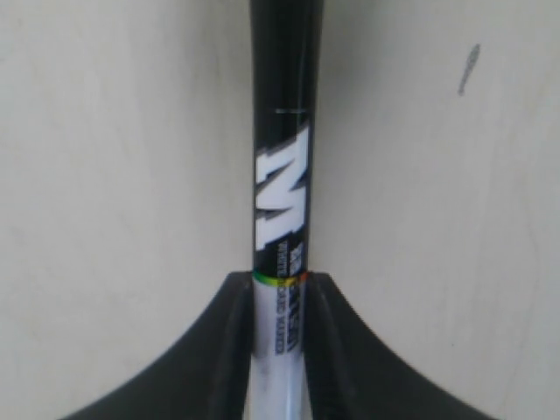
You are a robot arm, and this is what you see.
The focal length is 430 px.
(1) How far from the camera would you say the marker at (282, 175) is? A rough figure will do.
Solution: around 94 millimetres
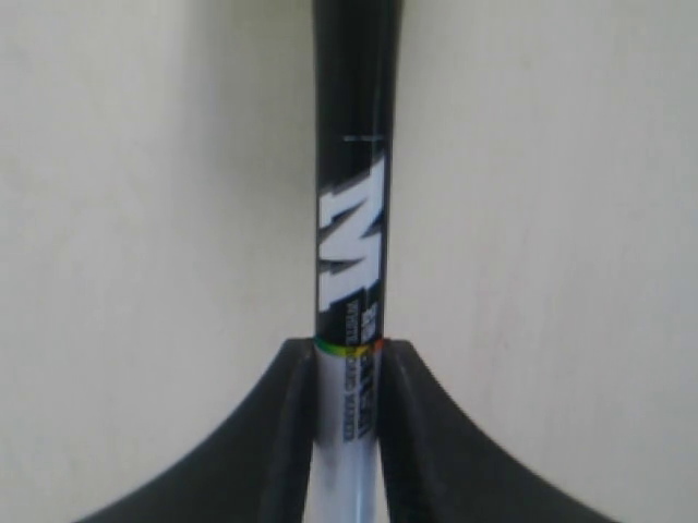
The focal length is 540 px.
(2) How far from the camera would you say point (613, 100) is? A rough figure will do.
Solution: around 183 millimetres
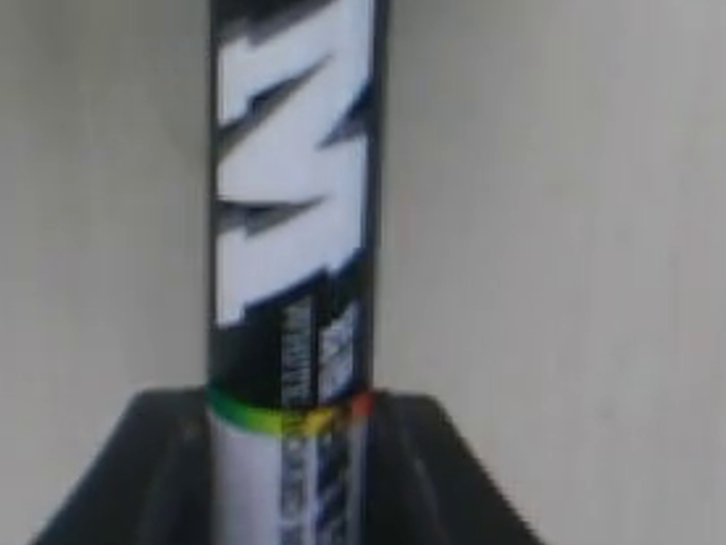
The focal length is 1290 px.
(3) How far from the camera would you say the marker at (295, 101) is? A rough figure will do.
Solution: around 92 millimetres
